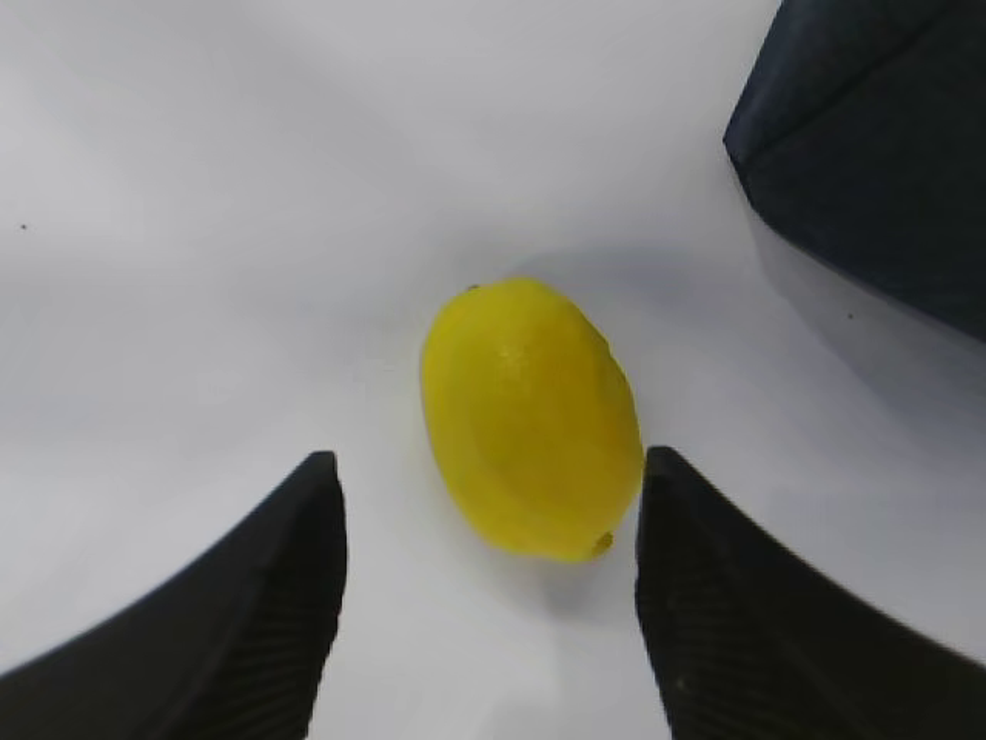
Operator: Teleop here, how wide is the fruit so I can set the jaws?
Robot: 5.1 cm
